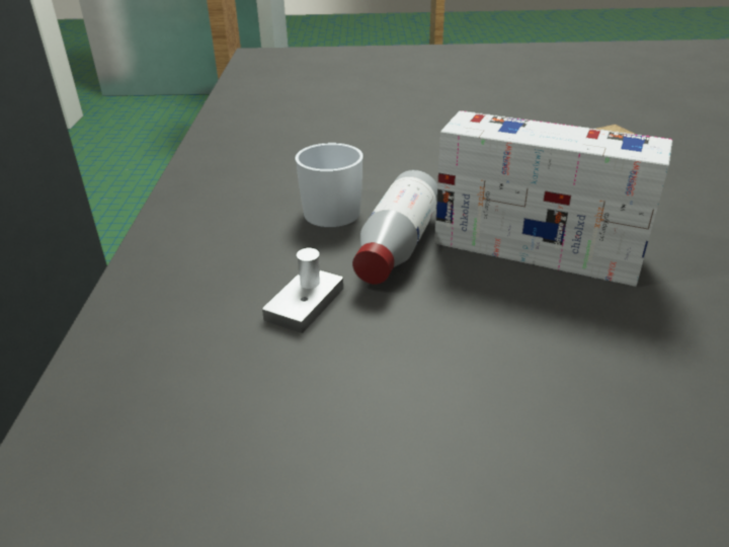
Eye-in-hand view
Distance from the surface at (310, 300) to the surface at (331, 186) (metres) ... 0.13m
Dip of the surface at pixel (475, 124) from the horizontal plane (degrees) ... 0°
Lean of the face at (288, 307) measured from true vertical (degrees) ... 90°
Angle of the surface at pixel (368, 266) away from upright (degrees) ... 0°
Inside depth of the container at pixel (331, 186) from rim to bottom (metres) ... 0.05m
